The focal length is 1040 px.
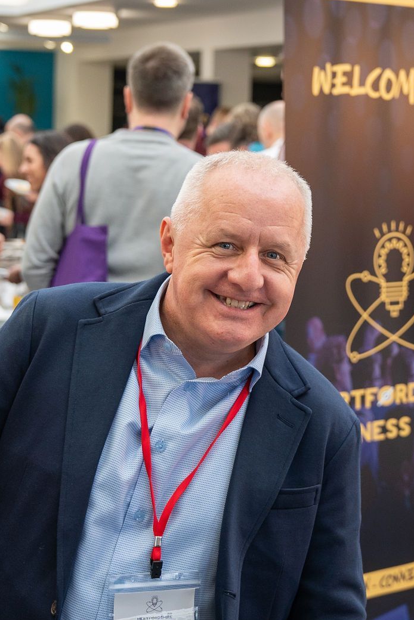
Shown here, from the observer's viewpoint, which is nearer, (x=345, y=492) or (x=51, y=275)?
(x=345, y=492)

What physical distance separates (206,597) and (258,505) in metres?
0.15

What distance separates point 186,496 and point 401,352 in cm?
131

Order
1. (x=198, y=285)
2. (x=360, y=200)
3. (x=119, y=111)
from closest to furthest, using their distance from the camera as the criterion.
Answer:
1. (x=198, y=285)
2. (x=360, y=200)
3. (x=119, y=111)

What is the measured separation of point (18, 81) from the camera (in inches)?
658

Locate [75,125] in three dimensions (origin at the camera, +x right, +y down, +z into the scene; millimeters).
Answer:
(-750, -1054, 5936)

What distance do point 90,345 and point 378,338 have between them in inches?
49.8

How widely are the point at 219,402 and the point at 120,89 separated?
15.8 m

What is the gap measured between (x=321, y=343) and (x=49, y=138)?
280cm

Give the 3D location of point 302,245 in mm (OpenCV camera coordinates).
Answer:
(130, -88, 1418)

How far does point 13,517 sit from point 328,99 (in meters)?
1.36

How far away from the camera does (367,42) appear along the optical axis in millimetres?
2461

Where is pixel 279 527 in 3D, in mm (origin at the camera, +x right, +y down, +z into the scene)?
(99, 296, 1415)

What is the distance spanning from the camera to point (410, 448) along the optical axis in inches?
105

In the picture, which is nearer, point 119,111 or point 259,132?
point 259,132

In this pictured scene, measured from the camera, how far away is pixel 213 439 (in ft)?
4.74

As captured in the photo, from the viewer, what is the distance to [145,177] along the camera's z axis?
10.1 ft

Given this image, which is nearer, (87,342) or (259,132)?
(87,342)

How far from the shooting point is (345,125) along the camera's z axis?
95.7 inches

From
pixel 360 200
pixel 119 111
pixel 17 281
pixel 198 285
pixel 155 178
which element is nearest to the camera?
pixel 198 285

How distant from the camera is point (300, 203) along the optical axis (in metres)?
1.39

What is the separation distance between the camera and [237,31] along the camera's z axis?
12.1m

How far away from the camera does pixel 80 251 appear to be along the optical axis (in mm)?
3060
